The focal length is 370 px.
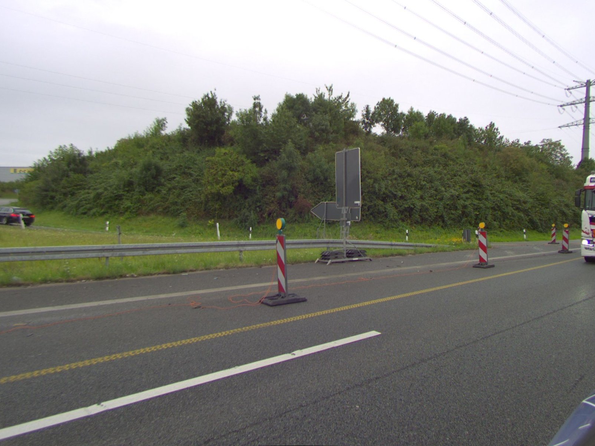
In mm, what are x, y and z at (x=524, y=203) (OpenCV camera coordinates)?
(25655, -2168, 41567)

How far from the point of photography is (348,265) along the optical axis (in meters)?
11.8

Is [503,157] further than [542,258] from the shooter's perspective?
Yes

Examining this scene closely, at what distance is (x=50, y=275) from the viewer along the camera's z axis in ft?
28.2

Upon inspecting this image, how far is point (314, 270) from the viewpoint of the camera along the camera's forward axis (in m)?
10.6

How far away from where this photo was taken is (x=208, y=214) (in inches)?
1318

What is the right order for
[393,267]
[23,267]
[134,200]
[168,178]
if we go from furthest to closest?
[168,178]
[134,200]
[393,267]
[23,267]

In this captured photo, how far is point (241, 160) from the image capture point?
109 ft

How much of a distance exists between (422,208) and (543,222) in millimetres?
17589

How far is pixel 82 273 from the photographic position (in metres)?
8.99

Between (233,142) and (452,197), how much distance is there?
79.8 ft

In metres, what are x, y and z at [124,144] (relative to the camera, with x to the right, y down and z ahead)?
(-22.71, -9.91, 48.21)

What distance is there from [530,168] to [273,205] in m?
40.5

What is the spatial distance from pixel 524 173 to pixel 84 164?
187 feet

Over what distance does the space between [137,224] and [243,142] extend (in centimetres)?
1263

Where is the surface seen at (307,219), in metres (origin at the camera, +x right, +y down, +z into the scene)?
(0.87, -0.34, 32.55)

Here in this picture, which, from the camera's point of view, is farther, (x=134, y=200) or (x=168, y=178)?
(x=168, y=178)

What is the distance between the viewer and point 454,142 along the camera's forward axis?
53.0 metres

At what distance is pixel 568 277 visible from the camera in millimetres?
10073

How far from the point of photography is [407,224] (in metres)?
33.5

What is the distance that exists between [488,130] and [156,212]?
195 ft

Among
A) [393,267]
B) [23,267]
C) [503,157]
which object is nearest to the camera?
[23,267]

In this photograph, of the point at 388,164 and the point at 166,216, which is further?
the point at 388,164
